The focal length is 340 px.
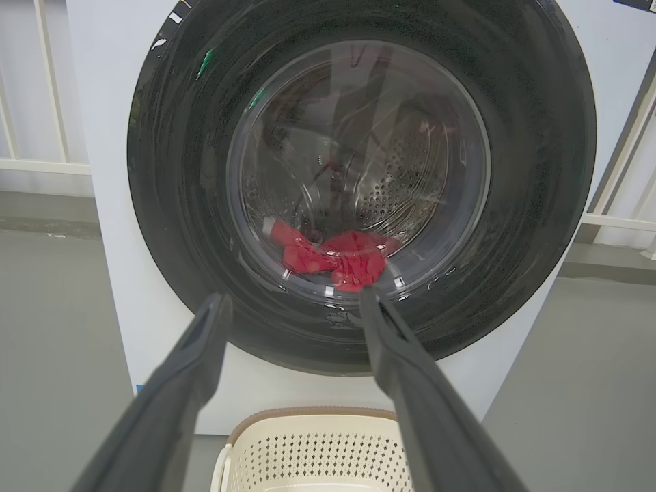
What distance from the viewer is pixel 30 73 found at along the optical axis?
2.660 ft

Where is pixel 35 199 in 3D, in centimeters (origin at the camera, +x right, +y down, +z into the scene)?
(-96.6, -15.2, 101.6)

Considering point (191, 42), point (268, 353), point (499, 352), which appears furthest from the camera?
point (499, 352)

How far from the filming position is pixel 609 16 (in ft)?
1.04

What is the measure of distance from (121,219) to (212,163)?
0.395 feet

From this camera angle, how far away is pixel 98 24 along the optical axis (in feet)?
0.88

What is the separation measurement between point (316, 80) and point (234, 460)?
45.2cm

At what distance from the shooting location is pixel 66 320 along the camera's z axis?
705mm

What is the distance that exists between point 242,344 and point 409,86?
33.9 centimetres

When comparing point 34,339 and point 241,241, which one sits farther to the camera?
point 34,339

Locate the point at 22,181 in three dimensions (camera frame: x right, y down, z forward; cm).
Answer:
(-99.5, -21.0, 99.3)

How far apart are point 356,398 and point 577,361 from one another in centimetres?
67.5

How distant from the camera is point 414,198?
1.392 ft

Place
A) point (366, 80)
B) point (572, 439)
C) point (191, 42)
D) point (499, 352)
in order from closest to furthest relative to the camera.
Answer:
point (191, 42), point (366, 80), point (499, 352), point (572, 439)

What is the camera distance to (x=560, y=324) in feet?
3.25

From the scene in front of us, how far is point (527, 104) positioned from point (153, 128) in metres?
0.34

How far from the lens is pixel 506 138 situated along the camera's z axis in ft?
1.09

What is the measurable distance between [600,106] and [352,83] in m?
0.26

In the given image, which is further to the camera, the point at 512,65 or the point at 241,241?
the point at 241,241

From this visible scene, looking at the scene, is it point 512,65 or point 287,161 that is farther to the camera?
point 287,161

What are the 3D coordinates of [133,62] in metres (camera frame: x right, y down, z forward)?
(-0.176, -0.167, 0.284)

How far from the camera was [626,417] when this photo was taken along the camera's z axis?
0.70m

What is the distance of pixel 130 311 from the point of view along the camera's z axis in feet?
1.32
